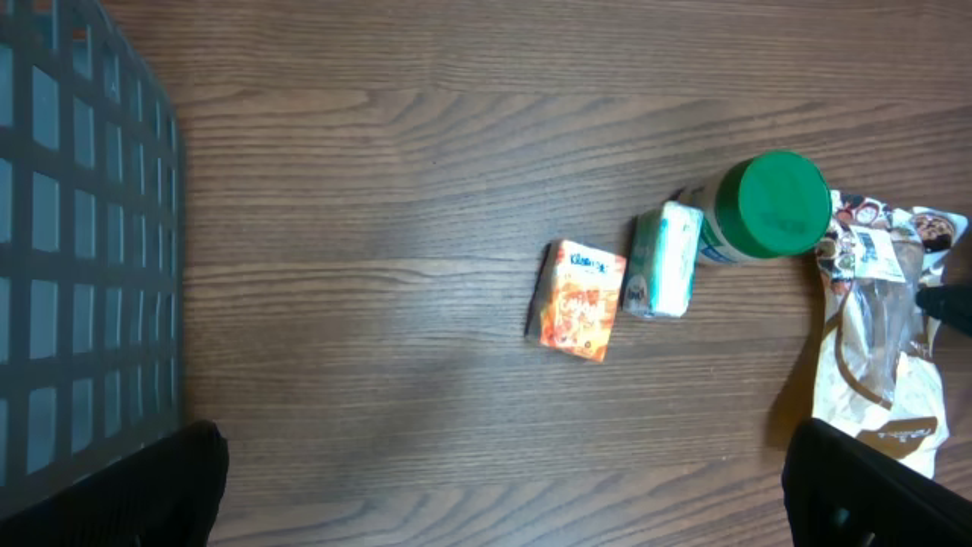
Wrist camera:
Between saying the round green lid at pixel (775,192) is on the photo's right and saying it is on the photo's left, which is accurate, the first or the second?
The first.

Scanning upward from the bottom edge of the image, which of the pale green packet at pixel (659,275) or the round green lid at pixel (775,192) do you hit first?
The pale green packet.

